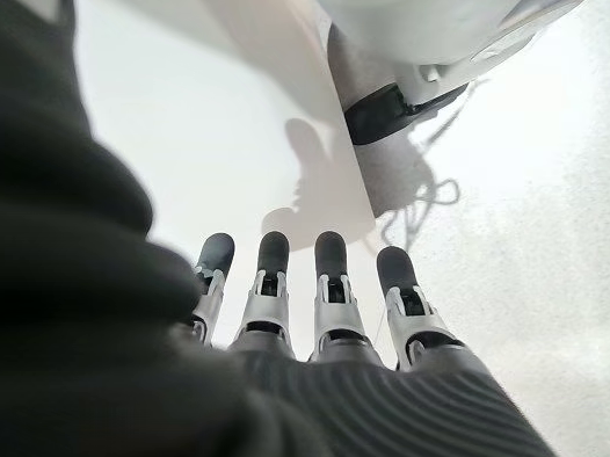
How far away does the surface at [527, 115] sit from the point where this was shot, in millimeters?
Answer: 494 mm
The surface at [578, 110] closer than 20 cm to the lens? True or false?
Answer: false
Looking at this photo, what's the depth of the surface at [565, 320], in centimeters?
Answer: 50.5 cm
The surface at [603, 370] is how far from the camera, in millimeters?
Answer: 501 mm
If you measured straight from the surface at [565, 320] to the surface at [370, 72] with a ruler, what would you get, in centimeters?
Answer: 43.6 cm
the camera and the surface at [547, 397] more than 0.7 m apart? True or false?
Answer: false
